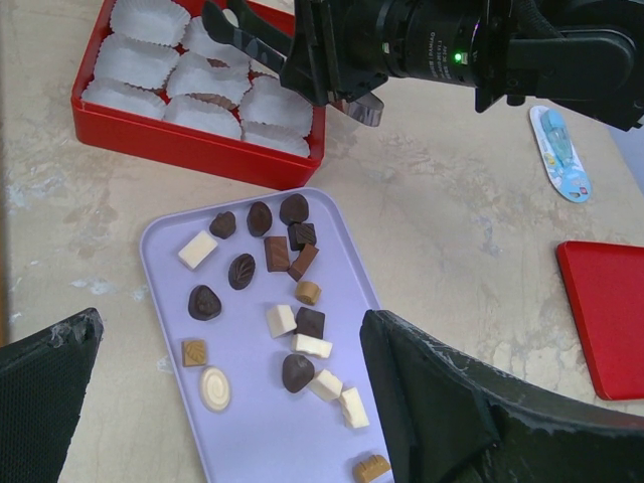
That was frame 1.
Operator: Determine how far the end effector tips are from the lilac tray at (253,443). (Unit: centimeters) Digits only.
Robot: 27.2
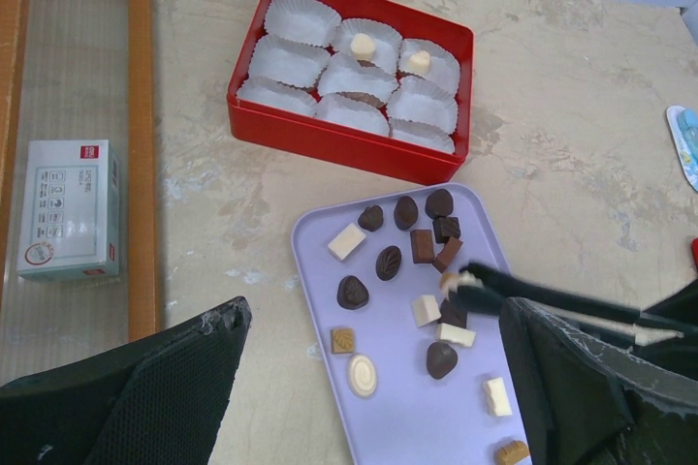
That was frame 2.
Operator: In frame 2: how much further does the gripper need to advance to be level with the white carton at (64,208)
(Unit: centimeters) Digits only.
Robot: 14.9
